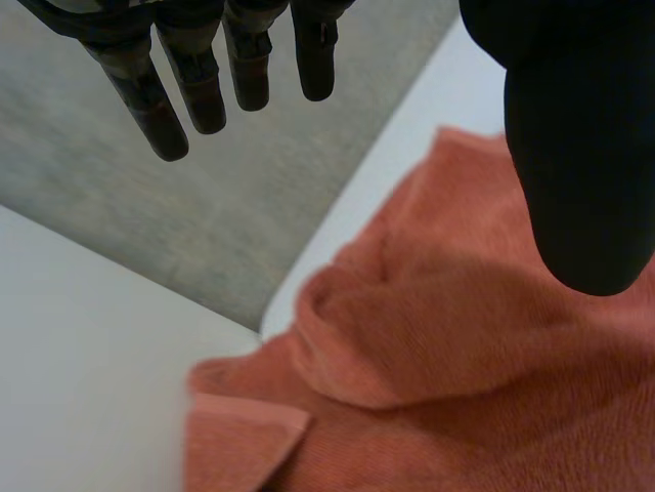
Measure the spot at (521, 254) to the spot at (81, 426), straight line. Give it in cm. 31.6 cm.
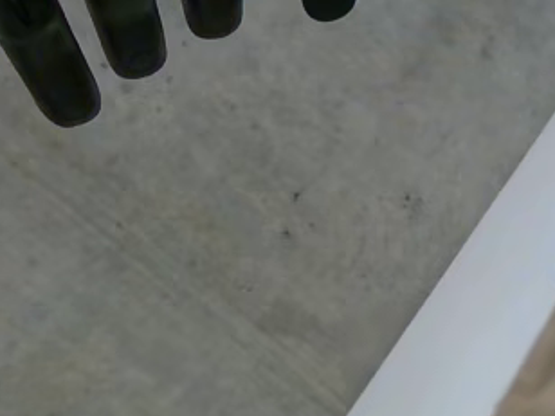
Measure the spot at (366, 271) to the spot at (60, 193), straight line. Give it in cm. 29.3 cm.
